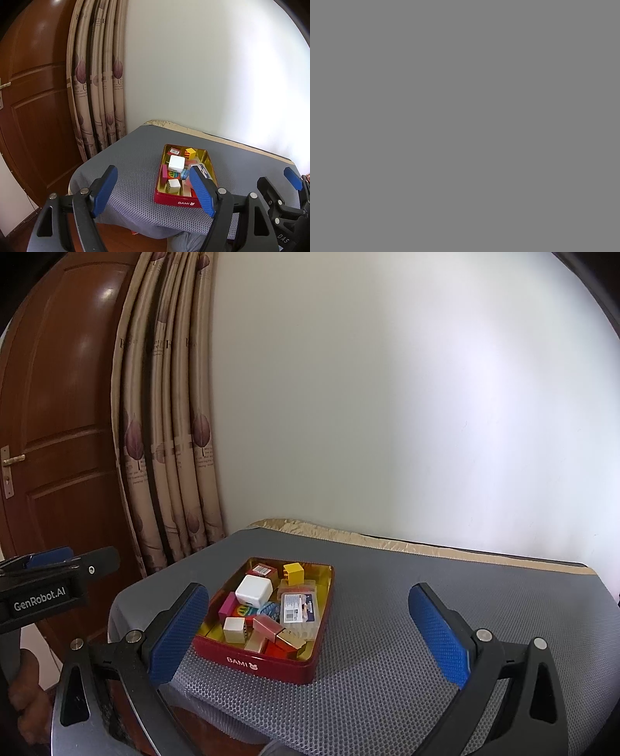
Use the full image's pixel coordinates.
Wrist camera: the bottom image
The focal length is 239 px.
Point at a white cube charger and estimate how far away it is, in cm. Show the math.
Pixel: (253, 590)
Edges: (238, 585), (270, 596)
Span in the image = sqrt((270 - 238)**2 + (596 - 585)**2) = 34 px
Real span ~ 5.5 cm
Distance from the camera = focal length * real span / span in the image = 239 * 5.5 / 34 = 38.7 cm
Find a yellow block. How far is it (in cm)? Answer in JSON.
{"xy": [294, 573], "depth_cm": 41.0}
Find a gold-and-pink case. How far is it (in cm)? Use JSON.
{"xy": [280, 634], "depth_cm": 28.5}
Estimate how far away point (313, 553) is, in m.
0.588
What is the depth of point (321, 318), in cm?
54.1
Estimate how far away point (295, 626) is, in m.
0.308
